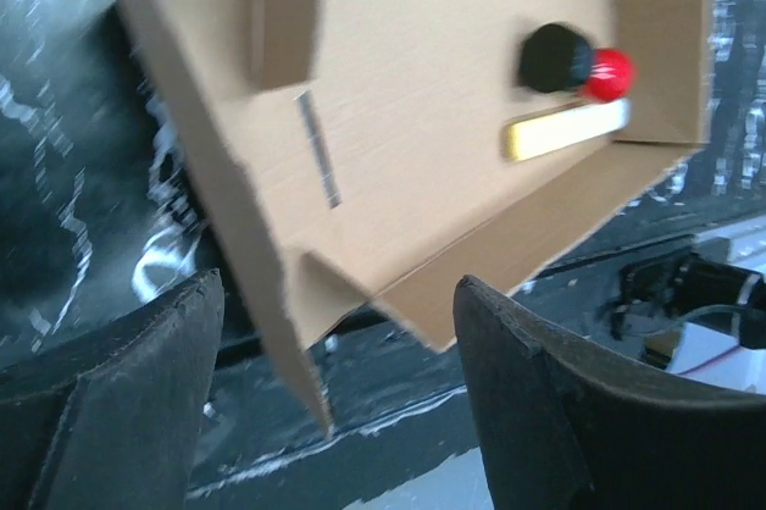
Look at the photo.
> In an image editor, if I drag the black cap near column 556, row 57 horizontally until it overlaps the gripper, which direction, left or right, do I drag? Format: JSON
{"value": "left"}
> As the camera sees it, are both 'the gripper isn't right of the black cap near column 556, row 57' and 'the black cap near column 556, row 57 isn't left of the gripper' true? Format: JSON
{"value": "yes"}
